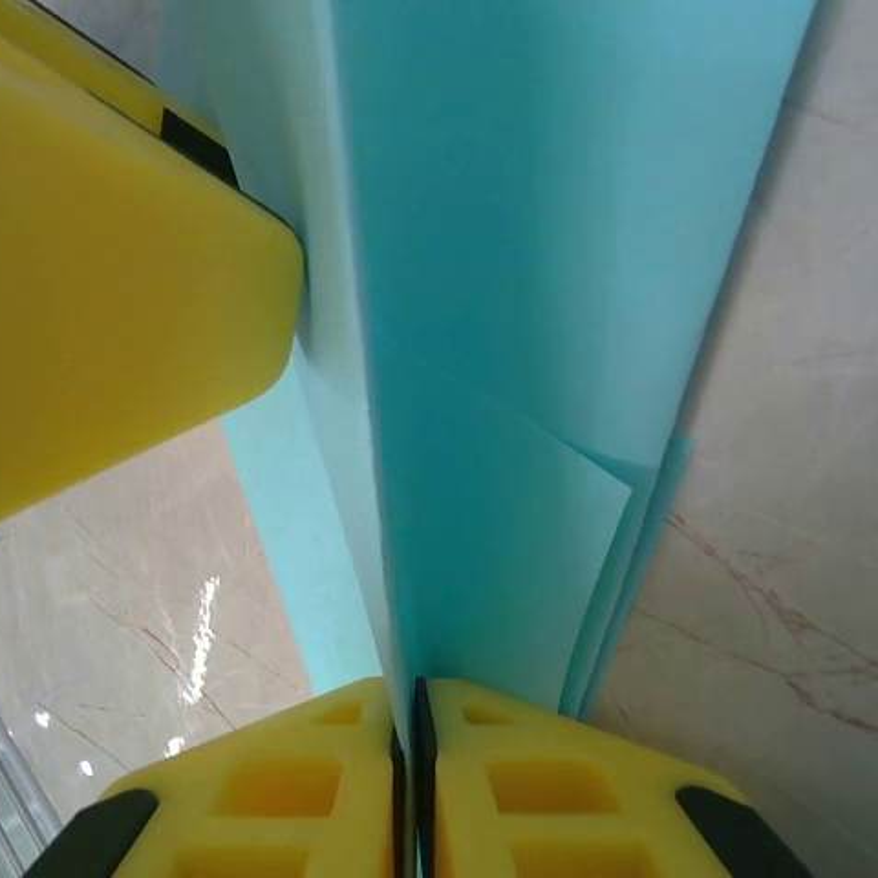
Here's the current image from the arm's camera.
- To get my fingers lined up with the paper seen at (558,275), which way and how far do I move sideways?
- right by 13 millimeters
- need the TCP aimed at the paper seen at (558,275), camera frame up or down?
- up
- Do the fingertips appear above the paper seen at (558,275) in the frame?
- no
